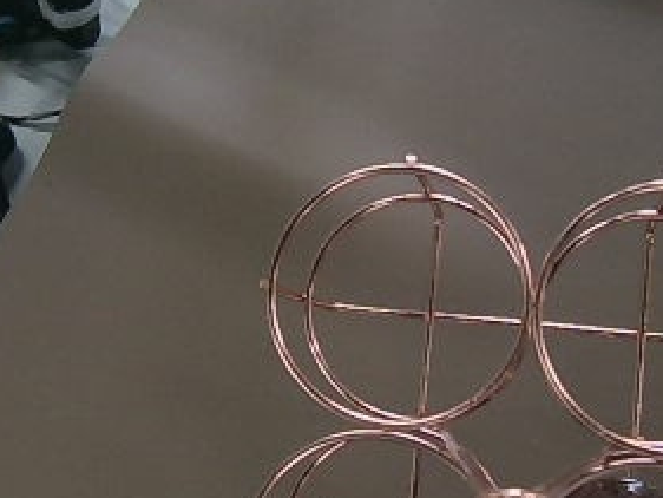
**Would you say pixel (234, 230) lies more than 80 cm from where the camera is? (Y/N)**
N

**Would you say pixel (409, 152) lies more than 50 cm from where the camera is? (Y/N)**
Y

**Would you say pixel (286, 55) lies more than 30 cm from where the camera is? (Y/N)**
Y

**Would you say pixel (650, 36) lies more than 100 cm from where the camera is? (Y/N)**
N

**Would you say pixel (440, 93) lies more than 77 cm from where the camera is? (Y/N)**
N

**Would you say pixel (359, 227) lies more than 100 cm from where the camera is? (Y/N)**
N

